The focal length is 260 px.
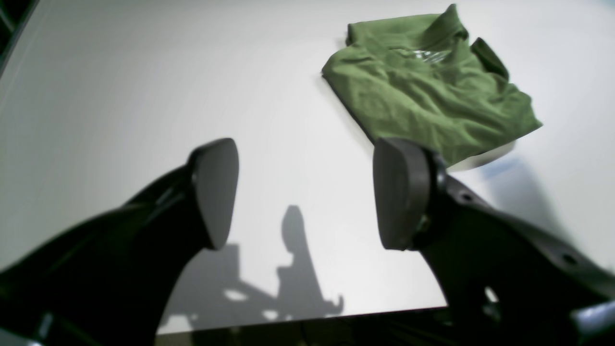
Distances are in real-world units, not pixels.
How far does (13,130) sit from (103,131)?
0.108m

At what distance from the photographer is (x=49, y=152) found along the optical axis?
0.298 m

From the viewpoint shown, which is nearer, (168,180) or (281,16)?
(168,180)

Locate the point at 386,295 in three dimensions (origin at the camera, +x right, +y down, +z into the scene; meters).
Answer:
(0.070, 0.114, 0.248)

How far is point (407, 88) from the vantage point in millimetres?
322

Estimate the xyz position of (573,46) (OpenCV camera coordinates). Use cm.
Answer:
(39.5, -19.5, 38.6)

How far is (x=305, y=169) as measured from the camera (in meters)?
0.298

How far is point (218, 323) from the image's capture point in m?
0.237

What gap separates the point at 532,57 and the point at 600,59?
109 millimetres

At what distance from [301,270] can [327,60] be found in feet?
0.857

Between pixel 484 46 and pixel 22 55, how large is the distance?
2.075ft

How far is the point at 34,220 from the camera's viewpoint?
10.49 inches

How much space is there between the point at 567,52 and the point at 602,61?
51mm

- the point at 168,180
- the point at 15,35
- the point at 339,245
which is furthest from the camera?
the point at 15,35

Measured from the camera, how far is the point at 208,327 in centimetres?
23.6

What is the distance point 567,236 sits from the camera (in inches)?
10.57

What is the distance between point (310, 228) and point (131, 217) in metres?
0.219

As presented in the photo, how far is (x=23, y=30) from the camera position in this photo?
1.227 ft

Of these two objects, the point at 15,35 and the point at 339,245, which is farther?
the point at 15,35

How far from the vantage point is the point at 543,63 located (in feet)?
1.216

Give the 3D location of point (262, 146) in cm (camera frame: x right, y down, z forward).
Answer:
(-6.0, -3.4, 30.9)

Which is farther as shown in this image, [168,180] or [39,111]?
[39,111]

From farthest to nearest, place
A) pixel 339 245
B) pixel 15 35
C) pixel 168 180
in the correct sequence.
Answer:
pixel 15 35
pixel 339 245
pixel 168 180
